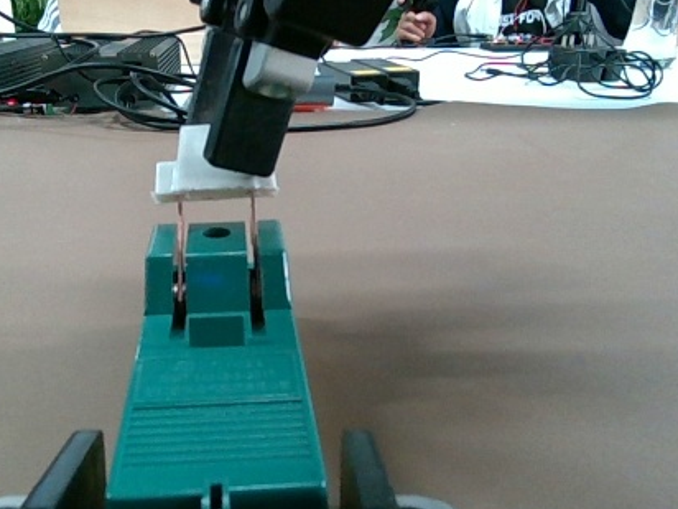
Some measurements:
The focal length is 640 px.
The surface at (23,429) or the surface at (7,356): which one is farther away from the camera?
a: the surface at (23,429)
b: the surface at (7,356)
b

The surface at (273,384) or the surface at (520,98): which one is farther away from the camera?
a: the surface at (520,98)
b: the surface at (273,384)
a

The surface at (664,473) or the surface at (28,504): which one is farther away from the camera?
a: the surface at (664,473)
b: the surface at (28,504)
a

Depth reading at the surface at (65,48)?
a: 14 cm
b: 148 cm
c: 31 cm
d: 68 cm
d

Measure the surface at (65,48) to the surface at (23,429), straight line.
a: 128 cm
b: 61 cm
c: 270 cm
b

